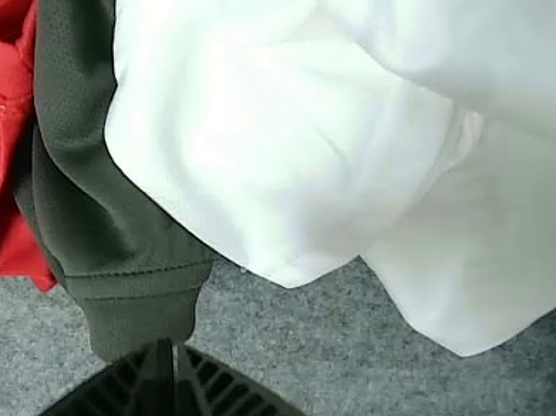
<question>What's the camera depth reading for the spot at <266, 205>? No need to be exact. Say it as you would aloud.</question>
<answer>one hundred seventy-seven millimetres</answer>
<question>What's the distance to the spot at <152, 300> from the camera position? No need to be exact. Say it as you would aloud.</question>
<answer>one hundred seventy-six millimetres</answer>
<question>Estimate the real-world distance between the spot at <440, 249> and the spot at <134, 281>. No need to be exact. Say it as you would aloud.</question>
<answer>ninety-three millimetres</answer>
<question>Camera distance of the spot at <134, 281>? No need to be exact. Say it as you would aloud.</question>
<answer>one hundred seventy-two millimetres</answer>
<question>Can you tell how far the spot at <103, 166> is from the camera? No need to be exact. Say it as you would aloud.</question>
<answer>one hundred eighty millimetres</answer>
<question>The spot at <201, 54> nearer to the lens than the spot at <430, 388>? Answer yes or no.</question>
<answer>yes</answer>
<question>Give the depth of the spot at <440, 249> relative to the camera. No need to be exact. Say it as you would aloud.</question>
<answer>two hundred one millimetres</answer>
